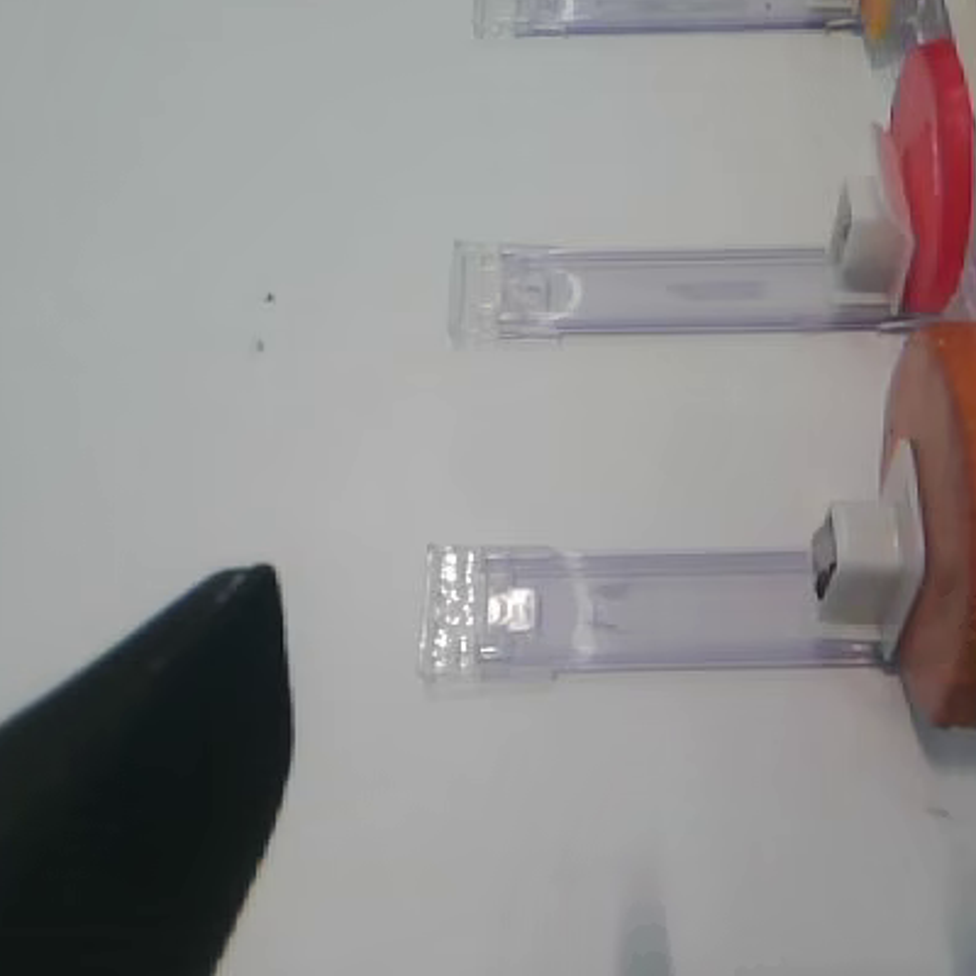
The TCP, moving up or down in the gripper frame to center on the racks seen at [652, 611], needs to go 12.7 cm down.
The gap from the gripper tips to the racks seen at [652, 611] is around 22.5 cm.
